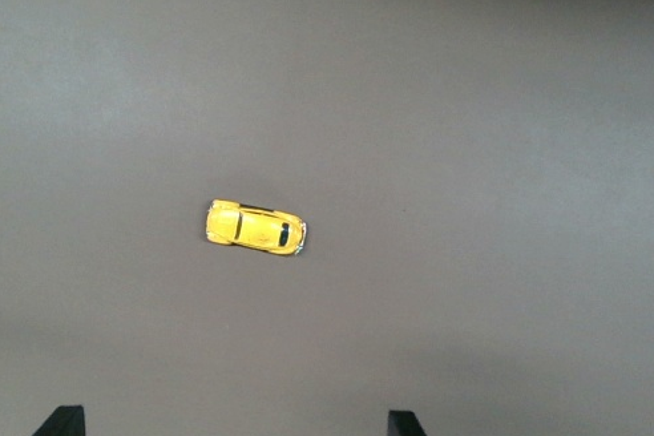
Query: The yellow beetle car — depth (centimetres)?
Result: 55.0 cm
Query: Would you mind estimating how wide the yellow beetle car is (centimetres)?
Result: 4.3 cm
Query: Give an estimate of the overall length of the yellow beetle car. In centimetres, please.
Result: 10.7 cm
